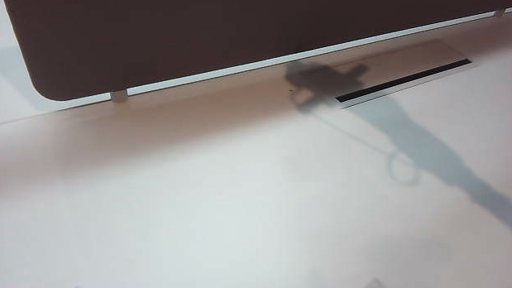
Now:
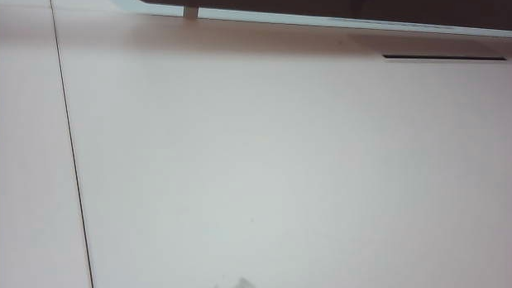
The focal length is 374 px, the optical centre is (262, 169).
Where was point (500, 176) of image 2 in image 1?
[466, 268]
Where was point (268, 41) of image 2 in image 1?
[210, 113]
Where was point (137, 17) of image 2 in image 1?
[58, 118]
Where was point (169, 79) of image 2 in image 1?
[100, 220]
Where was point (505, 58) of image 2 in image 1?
[470, 59]
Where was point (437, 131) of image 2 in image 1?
[399, 212]
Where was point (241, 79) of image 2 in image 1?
[182, 191]
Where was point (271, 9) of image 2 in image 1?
[209, 68]
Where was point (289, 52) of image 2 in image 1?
[234, 125]
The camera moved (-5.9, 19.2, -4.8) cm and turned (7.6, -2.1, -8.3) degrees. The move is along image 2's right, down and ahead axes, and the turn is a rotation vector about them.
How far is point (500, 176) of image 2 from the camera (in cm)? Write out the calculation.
Match in image 1: (466, 268)
Lens distortion: small
Corrected for the turn = (466, 268) rotated by (-7.6, 2.1, 8.3) degrees = (474, 358)
Shift in y = 358 - 176 = 182 px
Pixels from centre = 358 - 169 = 189 px
Depth = (focal length * move down - pixels from centre * move ahead) / shift = (374 * 19.2 - 189 * (-4.8)) / 182 = (7180.8 - (-907.2)) / 182 = 8088 / 182 = 44.4 cm
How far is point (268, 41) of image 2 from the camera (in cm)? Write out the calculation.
Match in image 1: (210, 113)
Lens distortion: small
Corrected for the turn = (210, 113) rotated by (-7.6, 2.1, 8.3) degrees = (229, 157)
Shift in y = 157 - 41 = 116 px
Pixels from centre = 157 - 169 = -12 px
Depth = (focal length * move down - pixels from centre * move ahead) / shift = (374 * 19.2 - (-12) * (-4.8)) / 116 = (7180.8 - 57.6) / 116 = 7123.2 / 116 = 61.4 cm
